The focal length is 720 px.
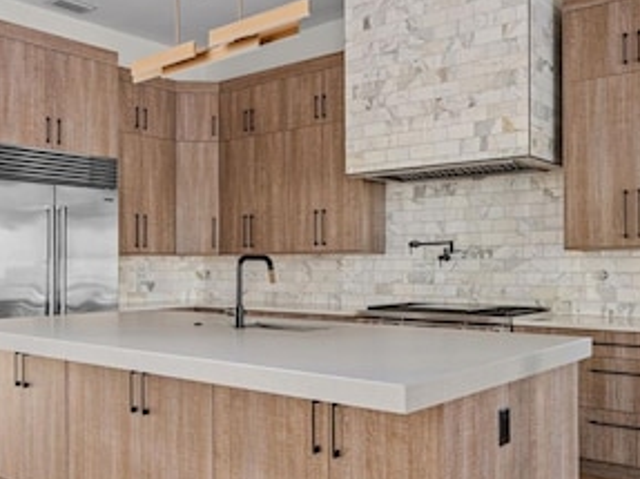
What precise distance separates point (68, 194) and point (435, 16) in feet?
9.36

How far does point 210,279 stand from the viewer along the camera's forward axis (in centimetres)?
678

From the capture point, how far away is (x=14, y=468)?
346 cm

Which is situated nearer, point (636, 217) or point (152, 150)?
point (636, 217)

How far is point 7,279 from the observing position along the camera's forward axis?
4933 mm

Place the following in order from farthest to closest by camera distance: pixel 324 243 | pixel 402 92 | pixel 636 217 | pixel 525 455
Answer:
pixel 324 243, pixel 402 92, pixel 636 217, pixel 525 455

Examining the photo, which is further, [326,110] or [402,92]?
[326,110]

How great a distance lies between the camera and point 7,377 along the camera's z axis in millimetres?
3488

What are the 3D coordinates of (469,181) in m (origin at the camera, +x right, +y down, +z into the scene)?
(1.03, -0.39, 4.89)

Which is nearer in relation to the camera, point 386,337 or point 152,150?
point 386,337

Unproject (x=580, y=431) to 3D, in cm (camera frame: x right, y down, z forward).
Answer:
(143, 105, 381)

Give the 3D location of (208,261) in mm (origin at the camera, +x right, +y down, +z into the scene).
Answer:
(-1009, 214, 6755)

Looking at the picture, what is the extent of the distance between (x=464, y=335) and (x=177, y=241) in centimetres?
405

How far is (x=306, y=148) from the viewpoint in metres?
5.61

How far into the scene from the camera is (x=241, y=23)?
288cm

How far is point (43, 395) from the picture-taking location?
3256 mm

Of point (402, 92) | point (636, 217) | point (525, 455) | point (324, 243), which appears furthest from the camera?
point (324, 243)

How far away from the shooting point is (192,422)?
100.0 inches

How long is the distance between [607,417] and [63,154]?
13.2 ft

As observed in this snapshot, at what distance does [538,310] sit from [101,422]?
2.69 m

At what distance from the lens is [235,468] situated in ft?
7.83

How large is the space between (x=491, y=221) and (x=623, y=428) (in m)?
1.65

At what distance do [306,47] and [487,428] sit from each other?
4623mm
